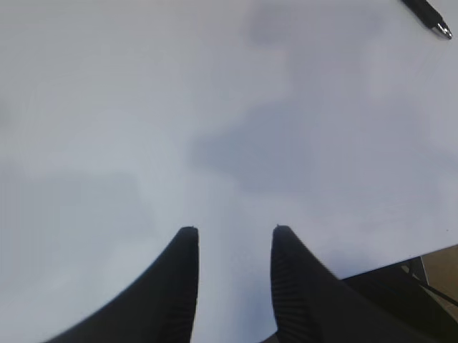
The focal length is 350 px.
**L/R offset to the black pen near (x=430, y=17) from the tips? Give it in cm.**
15.0 right

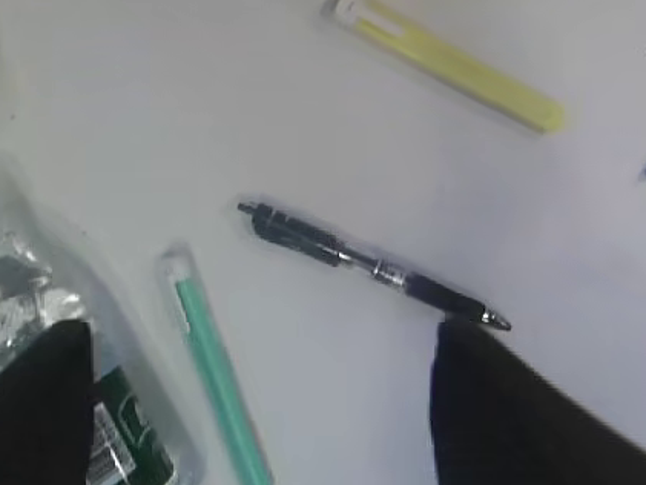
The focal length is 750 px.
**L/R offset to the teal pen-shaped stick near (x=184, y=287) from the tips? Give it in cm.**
3.5 left

